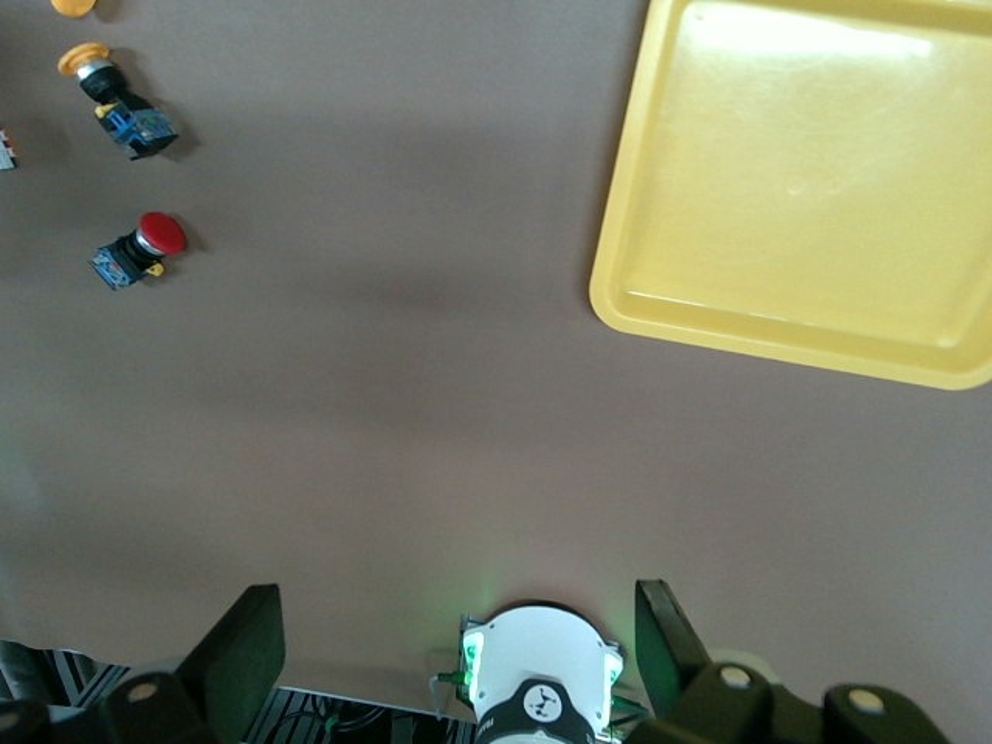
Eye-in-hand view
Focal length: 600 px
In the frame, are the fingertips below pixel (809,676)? No.
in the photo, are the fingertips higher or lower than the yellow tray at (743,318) In the photo, the fingertips appear lower than the yellow tray at (743,318).
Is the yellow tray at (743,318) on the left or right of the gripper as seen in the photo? Confirmed: right.
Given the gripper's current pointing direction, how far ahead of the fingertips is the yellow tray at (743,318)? Approximately 33.5 centimetres.
